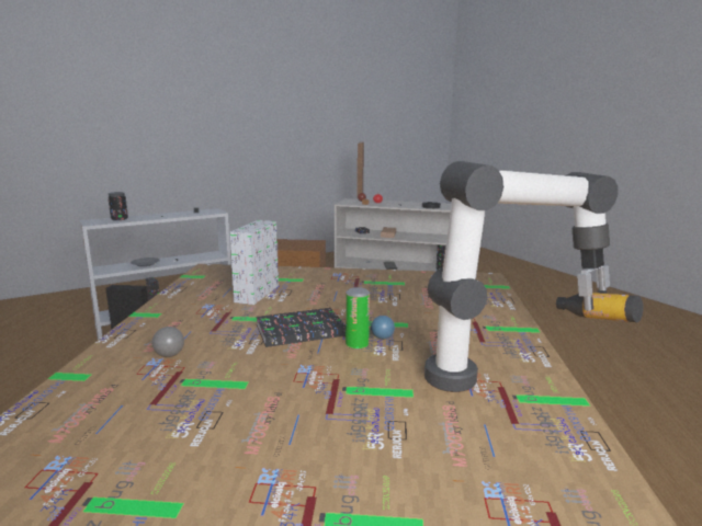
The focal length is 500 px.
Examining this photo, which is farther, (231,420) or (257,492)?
(231,420)

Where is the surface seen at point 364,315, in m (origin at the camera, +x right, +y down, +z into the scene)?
(0.030, 0.116, 1.112)

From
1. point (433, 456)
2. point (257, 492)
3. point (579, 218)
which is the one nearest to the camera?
point (257, 492)

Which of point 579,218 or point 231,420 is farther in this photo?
point 579,218

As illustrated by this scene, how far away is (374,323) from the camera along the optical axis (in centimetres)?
116.9

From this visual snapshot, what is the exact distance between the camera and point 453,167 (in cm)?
90.6

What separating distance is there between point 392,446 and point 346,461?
0.083 meters

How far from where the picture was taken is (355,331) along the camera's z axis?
1118mm

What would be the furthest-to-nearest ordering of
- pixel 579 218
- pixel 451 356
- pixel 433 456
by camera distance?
1. pixel 579 218
2. pixel 451 356
3. pixel 433 456

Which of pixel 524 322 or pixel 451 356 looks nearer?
pixel 451 356

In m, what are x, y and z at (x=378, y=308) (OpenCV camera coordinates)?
(0.077, 0.125, 1.378)

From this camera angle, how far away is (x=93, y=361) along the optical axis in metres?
1.073

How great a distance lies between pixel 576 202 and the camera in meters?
1.027

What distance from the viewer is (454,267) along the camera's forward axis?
3.013ft

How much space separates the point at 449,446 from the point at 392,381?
0.216 metres

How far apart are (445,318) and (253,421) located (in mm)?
396

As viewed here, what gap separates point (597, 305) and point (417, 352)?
399 millimetres

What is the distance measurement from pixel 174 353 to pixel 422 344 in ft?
1.812

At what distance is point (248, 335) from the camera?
120.1cm

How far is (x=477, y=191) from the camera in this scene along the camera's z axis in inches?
33.91

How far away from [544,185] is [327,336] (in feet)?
1.914

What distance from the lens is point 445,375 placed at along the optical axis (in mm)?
958

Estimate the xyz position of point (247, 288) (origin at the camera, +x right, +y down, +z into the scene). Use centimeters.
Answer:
(-28.8, 7.2, 138.8)
